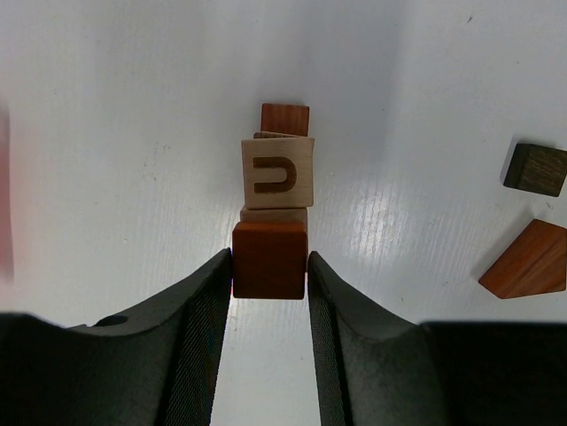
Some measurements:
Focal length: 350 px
Question: Against the dark brown block near (538, 168) as a reference, what is the depth of the tan U-marked block near (278, 163) relative to the camera? Answer farther or closer.
Answer: closer

Question: which side of the image does the dark brown block near (538, 168) need to move toward to line up with the gripper?
Answer: left

Question: To reach the reddish-brown block near (268, 250), does the dark brown block near (538, 168) need to go left or right, judging by the image?
Answer: left

Question: Which way along the image's horizontal axis does the tan U-marked block near (278, 163) need to go to meet the dark brown block near (538, 168)? Reply with left or right.
Answer: right

Question: Which way, up or down in the image, would the reddish-brown block near (268, 250) have to slide to end up at the dark brown block near (538, 168)?
Answer: up

